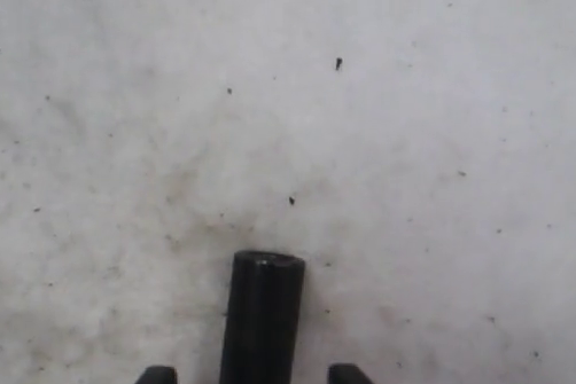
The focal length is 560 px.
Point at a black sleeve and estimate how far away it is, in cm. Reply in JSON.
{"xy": [263, 324], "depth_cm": 13.2}
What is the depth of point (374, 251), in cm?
14.6
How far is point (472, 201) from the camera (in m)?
0.145
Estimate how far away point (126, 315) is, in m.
0.147
